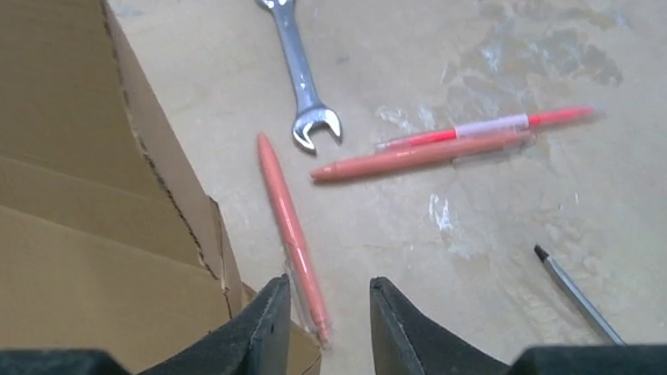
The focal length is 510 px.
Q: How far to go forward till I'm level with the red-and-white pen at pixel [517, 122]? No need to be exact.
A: approximately 0.17 metres
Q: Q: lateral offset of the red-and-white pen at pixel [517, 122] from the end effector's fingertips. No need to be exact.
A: 0.12 metres to the right
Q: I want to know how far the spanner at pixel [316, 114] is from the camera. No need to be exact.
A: approximately 0.34 metres
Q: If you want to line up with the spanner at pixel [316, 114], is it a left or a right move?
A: left
